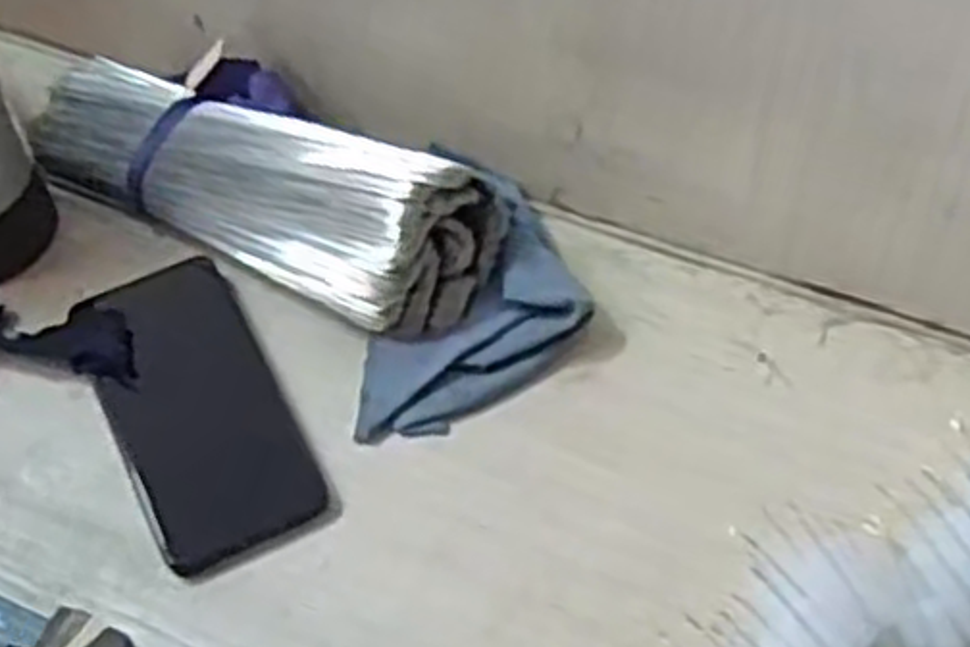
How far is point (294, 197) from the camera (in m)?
0.61
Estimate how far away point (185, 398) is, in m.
0.59
